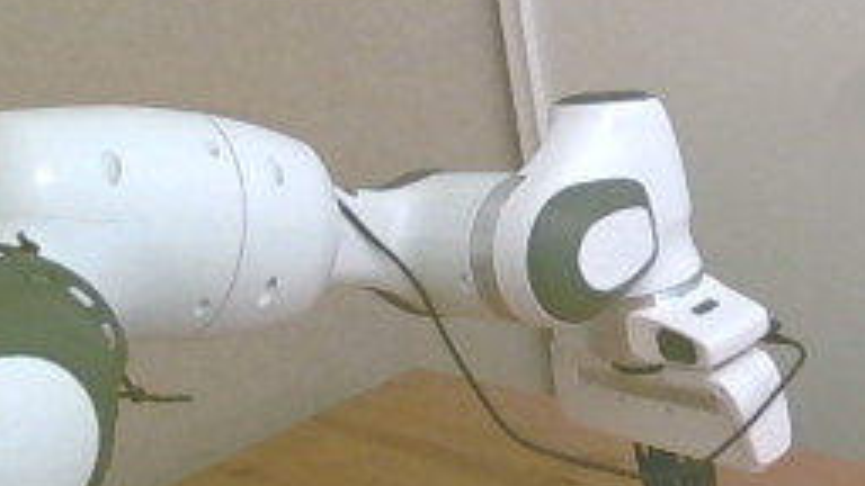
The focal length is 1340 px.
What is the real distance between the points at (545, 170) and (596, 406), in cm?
22.8
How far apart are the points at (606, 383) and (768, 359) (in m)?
0.137
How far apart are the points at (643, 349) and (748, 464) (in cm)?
10.0
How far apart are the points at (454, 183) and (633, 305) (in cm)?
14.1
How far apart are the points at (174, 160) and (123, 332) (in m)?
0.079
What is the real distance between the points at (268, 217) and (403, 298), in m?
0.258
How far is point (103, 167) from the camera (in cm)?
56.0
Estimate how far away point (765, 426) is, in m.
0.865
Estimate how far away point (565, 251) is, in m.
0.785
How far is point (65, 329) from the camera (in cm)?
50.1
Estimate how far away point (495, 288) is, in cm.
80.6
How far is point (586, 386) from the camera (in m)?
0.973
